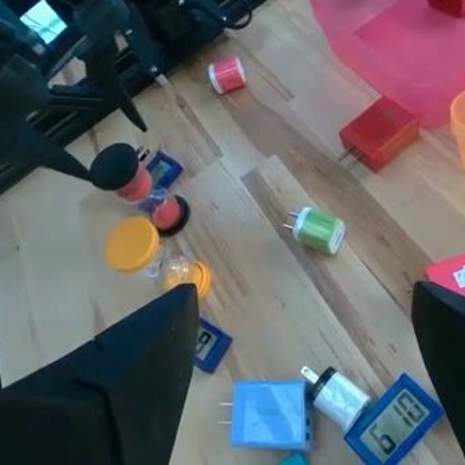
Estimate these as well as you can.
The red plug block @ (381, 131) measures 5.9 cm across.
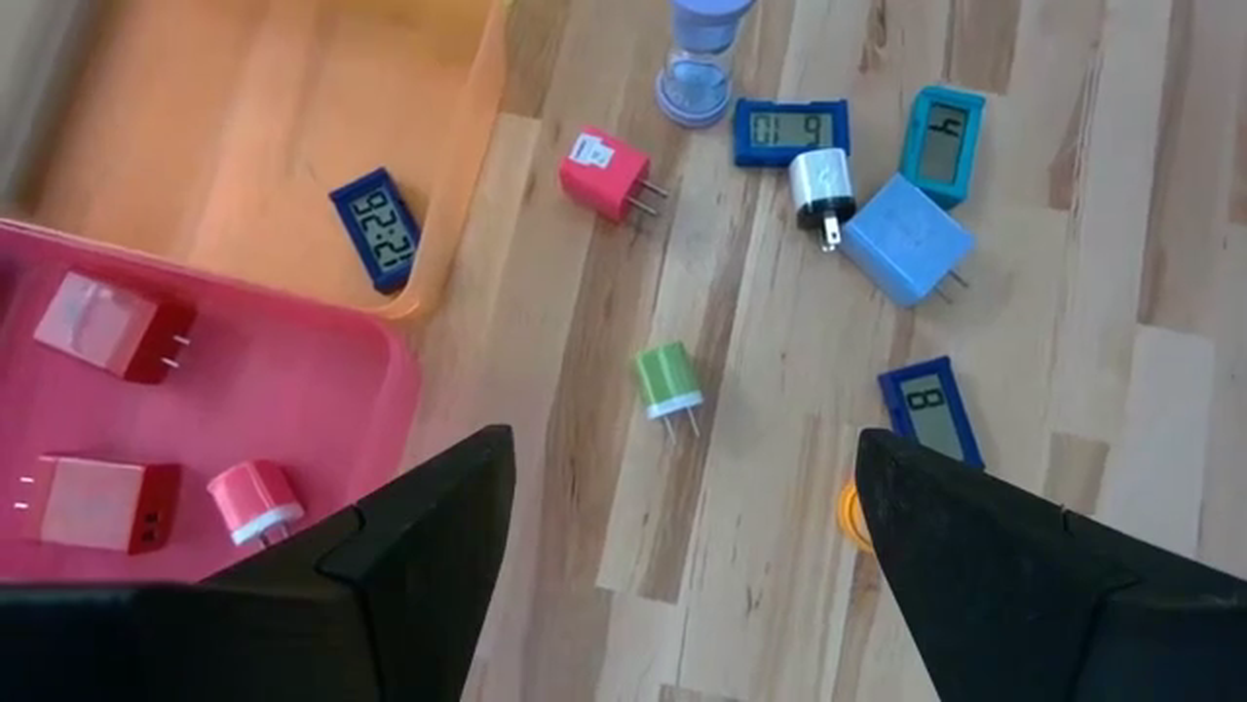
The blue charger block @ (906, 244) measures 5.5 cm across.
